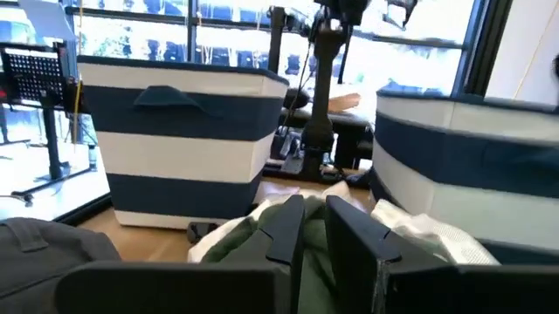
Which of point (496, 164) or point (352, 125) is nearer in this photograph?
point (496, 164)

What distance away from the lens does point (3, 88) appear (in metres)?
2.02

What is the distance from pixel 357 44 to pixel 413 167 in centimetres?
329.2

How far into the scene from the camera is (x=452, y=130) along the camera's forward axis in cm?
31.1

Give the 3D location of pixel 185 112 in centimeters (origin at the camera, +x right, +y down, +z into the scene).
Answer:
(-12.2, -6.1, 35.8)

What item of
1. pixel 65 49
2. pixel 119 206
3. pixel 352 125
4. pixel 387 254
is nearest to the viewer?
pixel 387 254

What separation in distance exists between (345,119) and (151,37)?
320.3 centimetres

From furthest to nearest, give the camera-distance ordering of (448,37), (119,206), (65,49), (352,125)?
(448,37)
(65,49)
(352,125)
(119,206)

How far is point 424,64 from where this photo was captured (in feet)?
10.90

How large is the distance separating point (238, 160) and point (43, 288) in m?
0.24

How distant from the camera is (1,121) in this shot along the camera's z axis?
323.7cm

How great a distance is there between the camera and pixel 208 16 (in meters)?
3.28

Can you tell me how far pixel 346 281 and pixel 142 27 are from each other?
13.147 feet

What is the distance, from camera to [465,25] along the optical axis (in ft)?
10.23

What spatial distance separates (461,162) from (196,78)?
322mm

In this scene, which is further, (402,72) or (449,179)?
(402,72)

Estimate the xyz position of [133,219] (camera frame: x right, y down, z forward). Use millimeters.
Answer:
(-234, 94, 442)

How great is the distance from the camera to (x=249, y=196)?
0.43 m

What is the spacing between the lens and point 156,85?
0.34m

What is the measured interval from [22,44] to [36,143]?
187.1 cm

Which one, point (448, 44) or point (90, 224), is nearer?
point (90, 224)

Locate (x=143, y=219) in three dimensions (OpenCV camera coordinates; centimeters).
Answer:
(-21.7, 9.4, 44.1)

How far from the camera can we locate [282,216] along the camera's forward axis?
83 millimetres
